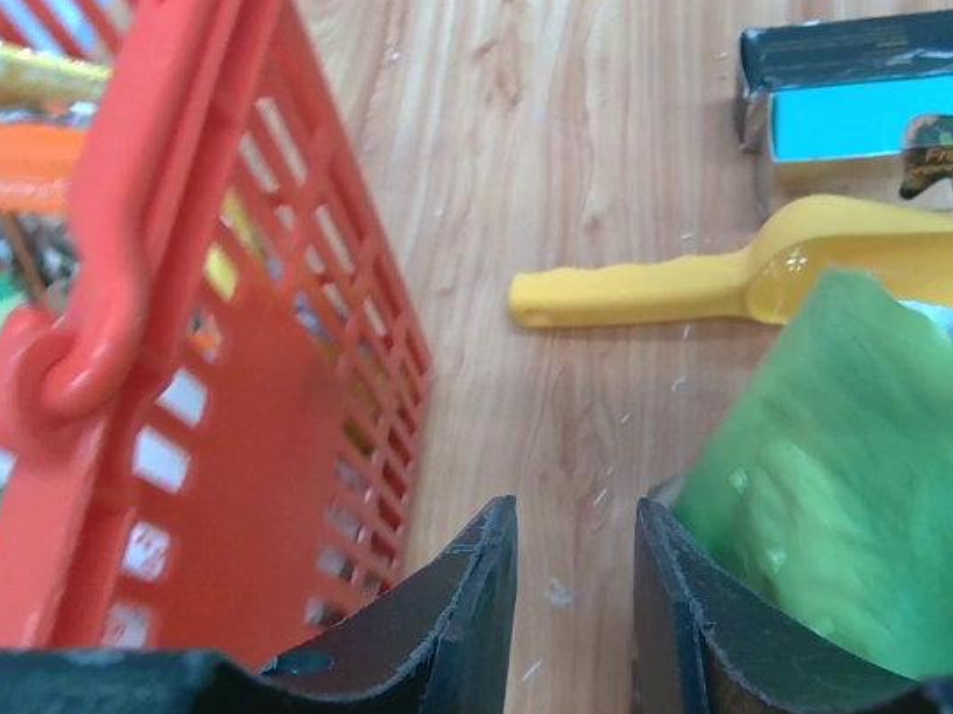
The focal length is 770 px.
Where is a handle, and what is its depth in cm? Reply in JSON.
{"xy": [685, 288], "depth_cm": 34.2}
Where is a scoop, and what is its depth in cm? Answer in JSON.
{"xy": [945, 260], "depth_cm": 31.9}
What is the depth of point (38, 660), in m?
0.033
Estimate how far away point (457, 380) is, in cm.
37.7
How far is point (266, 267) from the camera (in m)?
0.203
